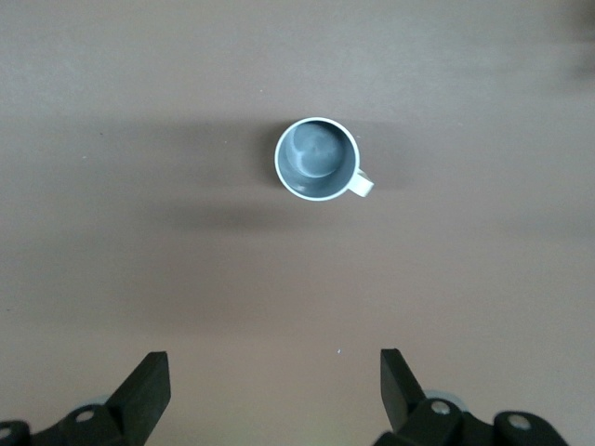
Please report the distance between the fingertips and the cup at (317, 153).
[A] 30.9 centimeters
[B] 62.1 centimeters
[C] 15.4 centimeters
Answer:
A
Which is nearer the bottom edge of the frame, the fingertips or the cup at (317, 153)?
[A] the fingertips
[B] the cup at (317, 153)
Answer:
A
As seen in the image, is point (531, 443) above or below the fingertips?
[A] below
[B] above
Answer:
A
